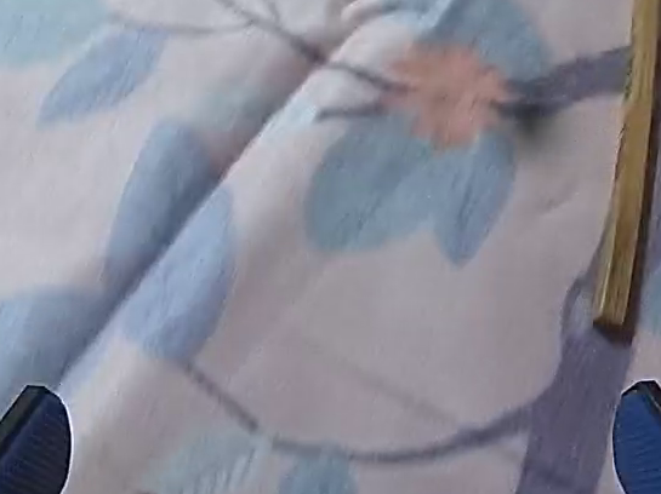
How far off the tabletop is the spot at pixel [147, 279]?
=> 0.0 inches.
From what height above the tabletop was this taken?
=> 5.6 inches.
